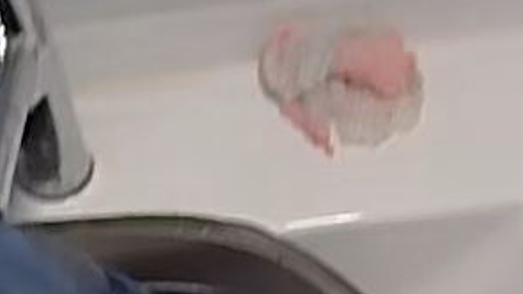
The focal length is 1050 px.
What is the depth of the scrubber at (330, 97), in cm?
66.5
